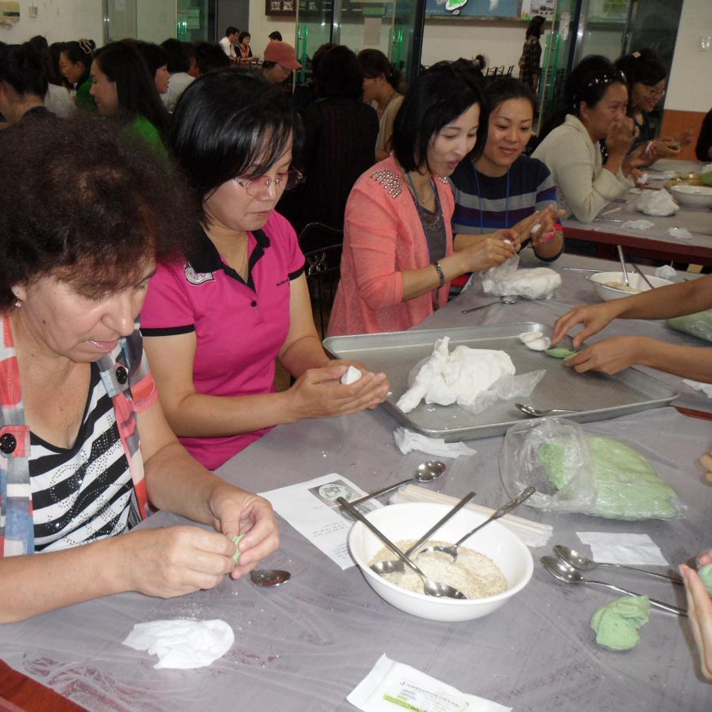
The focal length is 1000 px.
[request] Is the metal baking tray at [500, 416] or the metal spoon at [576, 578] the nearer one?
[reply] the metal spoon
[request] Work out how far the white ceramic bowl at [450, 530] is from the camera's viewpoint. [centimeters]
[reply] 126.0cm
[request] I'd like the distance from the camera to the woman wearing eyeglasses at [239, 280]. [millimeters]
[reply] 1741mm
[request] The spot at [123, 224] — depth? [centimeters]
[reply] 118.3cm
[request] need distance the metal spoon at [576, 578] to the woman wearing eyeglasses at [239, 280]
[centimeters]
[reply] 78.0cm
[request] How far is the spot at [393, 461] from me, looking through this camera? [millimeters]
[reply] 1463mm
